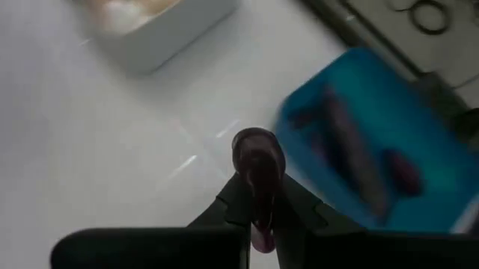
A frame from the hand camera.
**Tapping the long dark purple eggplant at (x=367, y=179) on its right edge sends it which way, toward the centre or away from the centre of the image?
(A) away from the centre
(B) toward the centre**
(B)

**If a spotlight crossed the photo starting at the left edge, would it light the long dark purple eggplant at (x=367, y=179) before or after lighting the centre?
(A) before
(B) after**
(B)

